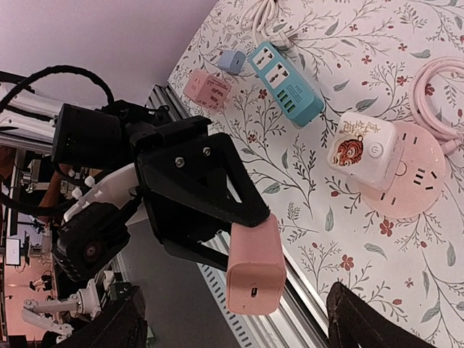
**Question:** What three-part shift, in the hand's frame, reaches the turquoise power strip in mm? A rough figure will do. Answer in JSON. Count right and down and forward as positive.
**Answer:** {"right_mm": 76, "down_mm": -65, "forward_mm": 285}

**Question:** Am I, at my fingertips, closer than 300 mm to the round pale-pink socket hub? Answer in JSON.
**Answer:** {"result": true}

